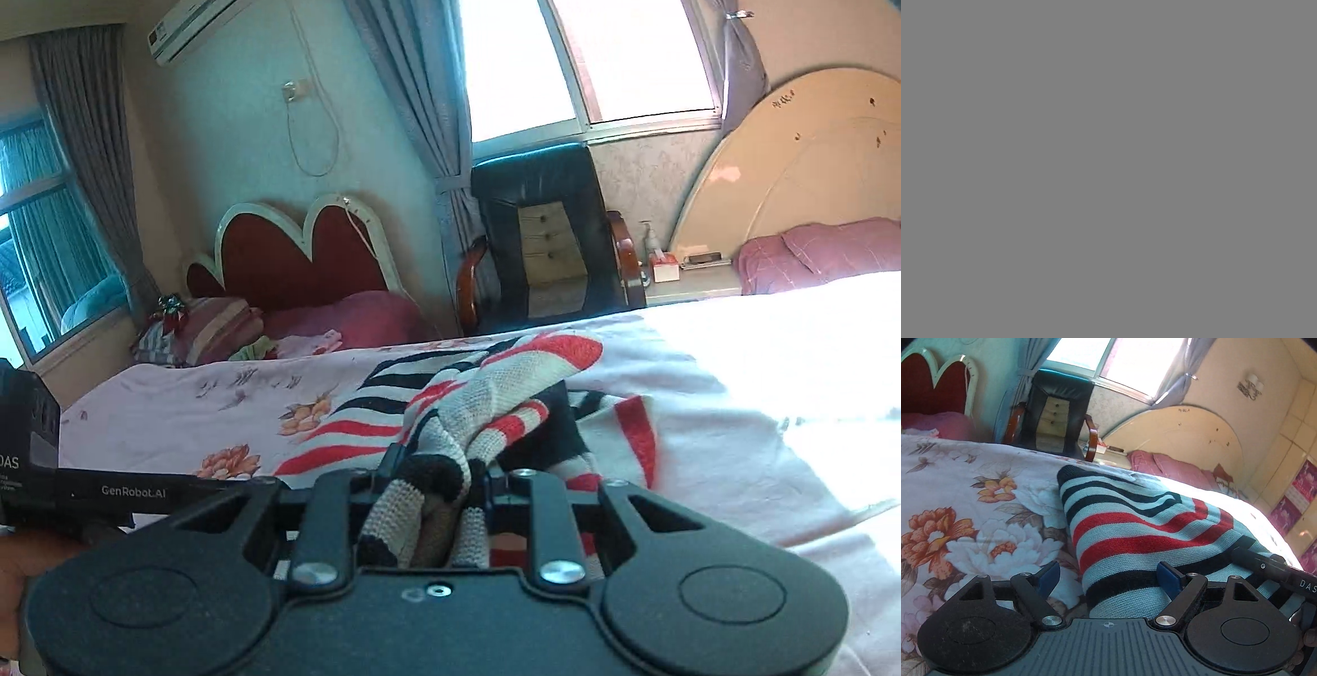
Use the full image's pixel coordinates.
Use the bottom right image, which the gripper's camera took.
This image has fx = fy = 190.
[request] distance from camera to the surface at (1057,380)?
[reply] Maybe 1.055 m.
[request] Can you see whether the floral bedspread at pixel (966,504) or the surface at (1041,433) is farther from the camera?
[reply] The surface at (1041,433) lies farther out.
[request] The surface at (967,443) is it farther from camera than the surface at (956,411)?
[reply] no
